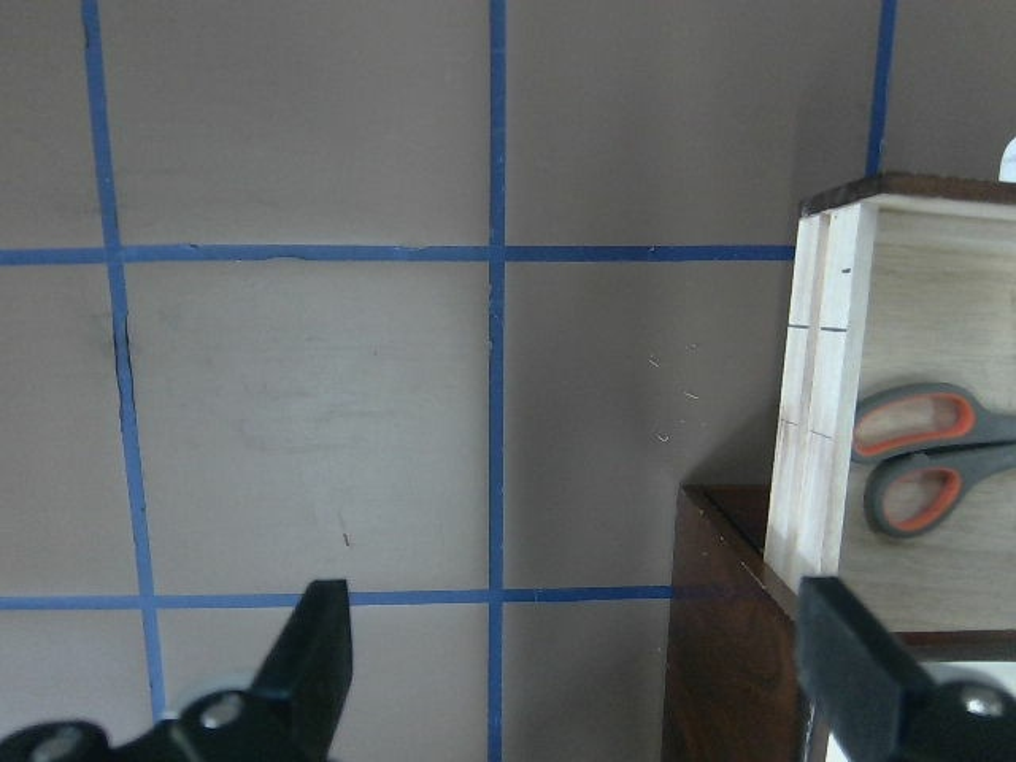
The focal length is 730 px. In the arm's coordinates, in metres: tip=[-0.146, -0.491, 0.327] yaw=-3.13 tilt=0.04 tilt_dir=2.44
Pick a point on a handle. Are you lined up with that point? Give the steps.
Handle: at (915, 491)
Spot straight below the gripper: (514, 403)
Error right in the picture ≈ 0.211 m
Error up in the picture ≈ -0.033 m
Picture right, in the arm's axes = (cos(yaw), sin(yaw)) = (cos(-3.13), sin(-3.13)) = (-1.000, -0.012)
Picture up, in the arm's axes = (-sin(yaw), cos(yaw)) = (0.012, -1.000)
Move = error right × picture right + error up × picture up = 0.211 × (-1.000, -0.012) + (-0.033) × (0.012, -1.000) = (-0.211, 0.030) m
Goal = tip + move = (-0.146, -0.491) + (-0.211, 0.030) = (-0.357, -0.461) m
Distance to move = √((-0.211)² + 0.030²) = 0.213 m
Lined up (within 0.02 m)? 0.213 ≥ 0.02, so no
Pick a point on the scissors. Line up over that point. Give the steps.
Scissors: at (932, 440)
Spot straight below the gripper: (514, 403)
Error right in the picture ≈ 0.214 m
Error up in the picture ≈ -0.004 m
Picture right, in the arm's axes = (cos(yaw), sin(yaw)) = (cos(-3.13), sin(-3.13)) = (-1.000, -0.012)
Picture up, in the arm's axes = (-sin(yaw), cos(yaw)) = (0.012, -1.000)
Move = error right × picture right + error up × picture up = 0.214 × (-1.000, -0.012) + (-0.004) × (0.012, -1.000) = (-0.214, 0.001) m
Goal = tip + move = (-0.146, -0.491) + (-0.214, 0.001) = (-0.360, -0.490) m
Distance to move = √((-0.214)² + 0.001²) = 0.214 m
Lined up before the move (within 0.02 m)? 0.214 ≥ 0.02, so no
